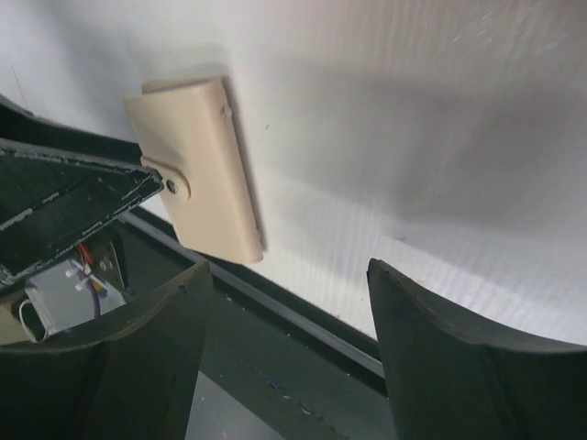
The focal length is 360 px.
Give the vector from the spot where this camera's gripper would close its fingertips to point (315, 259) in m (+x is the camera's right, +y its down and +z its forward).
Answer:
(0.012, 0.004, 0.057)

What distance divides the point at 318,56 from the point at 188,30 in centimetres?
8.2

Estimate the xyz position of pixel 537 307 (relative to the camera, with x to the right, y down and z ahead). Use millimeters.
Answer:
(100, 36, 148)

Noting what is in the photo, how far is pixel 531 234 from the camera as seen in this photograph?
0.139m

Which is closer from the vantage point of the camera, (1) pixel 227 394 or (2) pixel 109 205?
(2) pixel 109 205

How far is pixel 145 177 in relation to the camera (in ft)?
0.621

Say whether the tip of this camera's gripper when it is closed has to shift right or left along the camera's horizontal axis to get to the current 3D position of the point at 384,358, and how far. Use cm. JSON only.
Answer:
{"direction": "right", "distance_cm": 3.1}

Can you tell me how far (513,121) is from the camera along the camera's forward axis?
5.00 inches

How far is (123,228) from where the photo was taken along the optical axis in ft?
1.071

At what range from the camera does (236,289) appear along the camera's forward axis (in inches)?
10.55

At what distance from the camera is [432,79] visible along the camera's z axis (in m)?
0.136

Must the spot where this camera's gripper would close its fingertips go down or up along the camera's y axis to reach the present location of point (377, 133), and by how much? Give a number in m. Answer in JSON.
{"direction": "up", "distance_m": 0.057}

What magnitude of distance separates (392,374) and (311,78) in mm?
127

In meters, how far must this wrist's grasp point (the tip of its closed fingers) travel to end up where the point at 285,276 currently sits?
0.078

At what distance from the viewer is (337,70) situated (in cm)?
15.4

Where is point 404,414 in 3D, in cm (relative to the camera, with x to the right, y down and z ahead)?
(3.1, 5.6, 10.2)

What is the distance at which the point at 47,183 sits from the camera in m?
0.169

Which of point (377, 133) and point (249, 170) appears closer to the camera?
point (377, 133)

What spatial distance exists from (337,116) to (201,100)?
71 millimetres

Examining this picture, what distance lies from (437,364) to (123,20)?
0.247 m

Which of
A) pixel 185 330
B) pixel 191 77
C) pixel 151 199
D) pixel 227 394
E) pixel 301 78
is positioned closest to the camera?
pixel 185 330

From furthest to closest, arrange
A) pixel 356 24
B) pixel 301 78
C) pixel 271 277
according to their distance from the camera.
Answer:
pixel 271 277, pixel 301 78, pixel 356 24

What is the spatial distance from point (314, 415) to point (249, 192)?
0.585 ft

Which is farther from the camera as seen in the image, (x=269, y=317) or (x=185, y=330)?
(x=269, y=317)

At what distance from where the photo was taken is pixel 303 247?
20.8 cm

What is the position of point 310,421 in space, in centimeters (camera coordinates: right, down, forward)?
(0.9, 15.4, 27.4)

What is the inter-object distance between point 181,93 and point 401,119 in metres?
0.113
